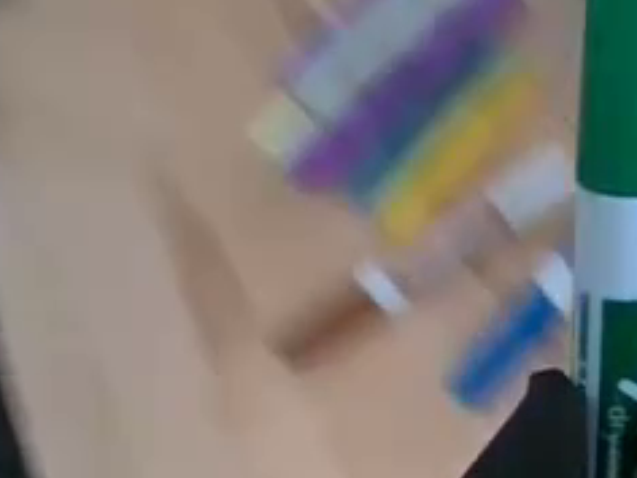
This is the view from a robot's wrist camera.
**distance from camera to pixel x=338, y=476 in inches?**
12.7 inches

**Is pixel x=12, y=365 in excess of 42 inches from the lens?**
no

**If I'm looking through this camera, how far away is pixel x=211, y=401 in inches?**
14.8 inches

